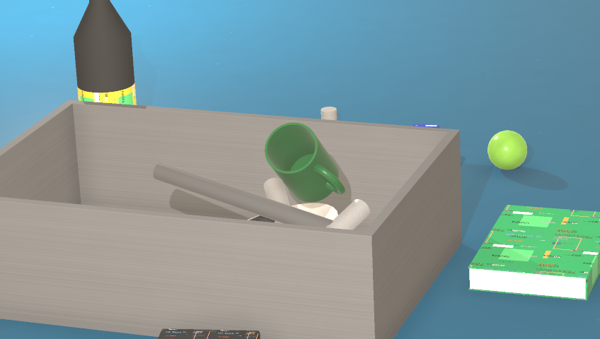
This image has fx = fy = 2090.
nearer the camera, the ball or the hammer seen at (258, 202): hammer
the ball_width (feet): 0.2
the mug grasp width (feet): 0.2
